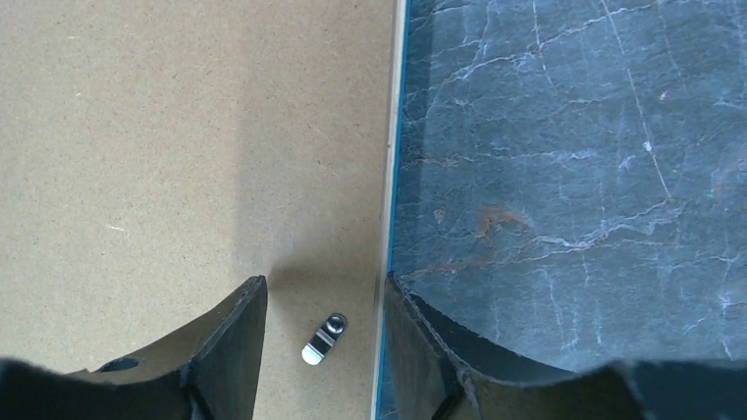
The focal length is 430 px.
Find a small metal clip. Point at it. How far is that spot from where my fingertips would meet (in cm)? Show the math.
Where the fingertips would meet: pixel (324, 284), depth ≈ 15.0 cm
Small metal clip: pixel (335, 324), depth ≈ 16.7 cm
Forward = object depth - fingertip depth = 16.7 - 15.0 = 1.7 cm
Right of the fingertips ≈ 0.4 cm
Down from the fingertips ≈ 1.7 cm
Total distance = √(forward² + right² + down²) = √(1.7² + 0.4² + 1.7²) = 2.4 cm
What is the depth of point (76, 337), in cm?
18.6
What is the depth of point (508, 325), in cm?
16.2
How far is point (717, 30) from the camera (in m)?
0.14
